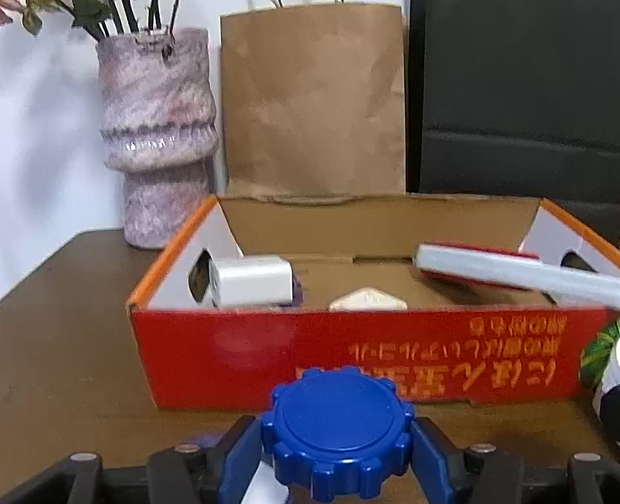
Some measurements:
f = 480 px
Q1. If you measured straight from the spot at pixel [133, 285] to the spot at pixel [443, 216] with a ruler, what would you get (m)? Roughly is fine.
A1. 0.30

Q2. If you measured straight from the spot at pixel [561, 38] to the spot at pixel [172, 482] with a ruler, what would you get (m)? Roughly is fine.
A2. 0.52

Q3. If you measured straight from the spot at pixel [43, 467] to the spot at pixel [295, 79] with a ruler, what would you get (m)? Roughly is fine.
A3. 0.43

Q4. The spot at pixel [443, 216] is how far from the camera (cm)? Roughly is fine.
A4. 45

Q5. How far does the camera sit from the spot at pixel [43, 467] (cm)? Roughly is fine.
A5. 22

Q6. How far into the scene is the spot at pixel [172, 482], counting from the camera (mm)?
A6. 83

